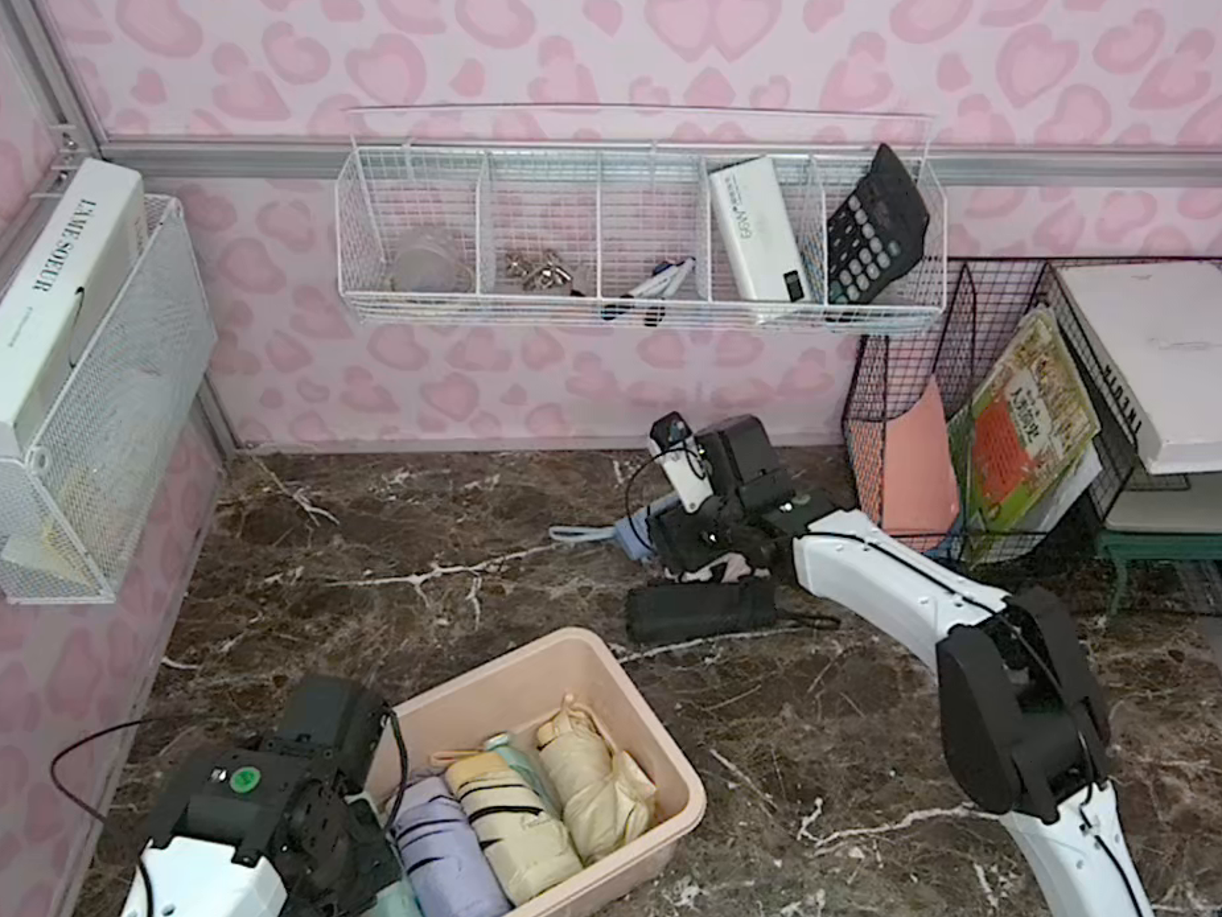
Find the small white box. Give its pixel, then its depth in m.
(768, 258), 0.941 m
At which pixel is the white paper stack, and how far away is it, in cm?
(1197, 367), 95.9 cm
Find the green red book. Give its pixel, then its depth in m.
(1027, 430), 1.041 m
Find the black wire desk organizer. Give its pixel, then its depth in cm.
(1213, 542), 99.2 cm
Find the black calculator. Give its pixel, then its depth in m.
(879, 229), 0.931 m
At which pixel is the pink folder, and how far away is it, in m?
(922, 471), 1.142 m
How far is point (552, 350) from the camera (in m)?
1.169
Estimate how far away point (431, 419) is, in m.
1.251
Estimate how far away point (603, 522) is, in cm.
115.0
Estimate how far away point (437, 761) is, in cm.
87.6
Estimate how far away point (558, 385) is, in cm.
121.0
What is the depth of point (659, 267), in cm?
101.2
